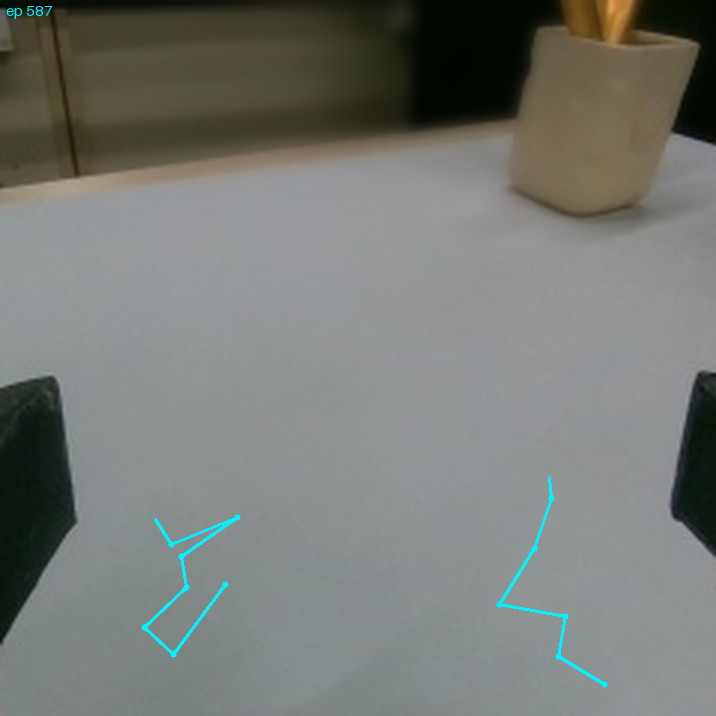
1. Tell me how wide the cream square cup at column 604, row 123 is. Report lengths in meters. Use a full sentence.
The breadth of the cream square cup at column 604, row 123 is about 0.099 m.
